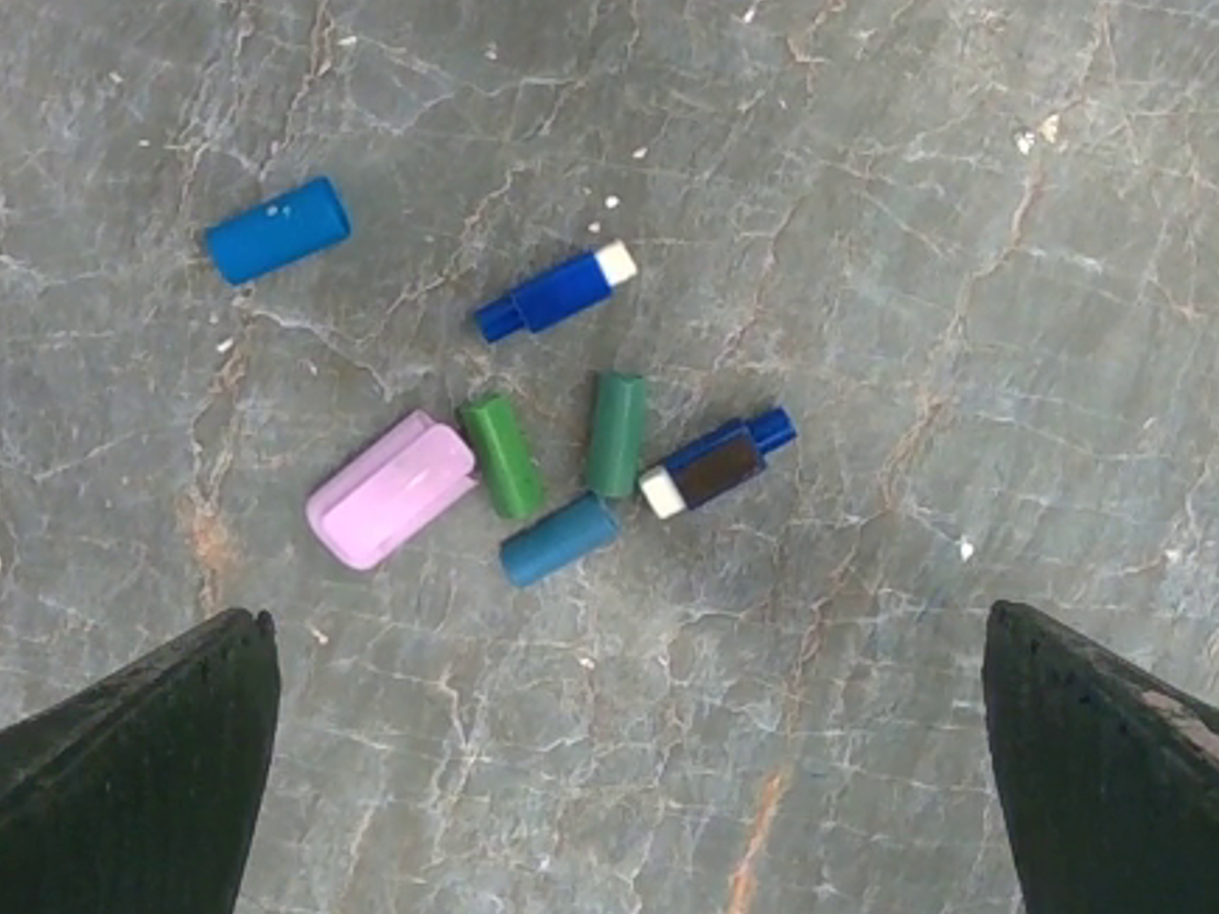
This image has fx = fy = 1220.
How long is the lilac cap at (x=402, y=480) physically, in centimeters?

About 4.1 centimeters.

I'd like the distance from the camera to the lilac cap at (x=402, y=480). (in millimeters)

About 295 millimeters.

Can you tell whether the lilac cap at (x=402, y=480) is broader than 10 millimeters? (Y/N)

Y.

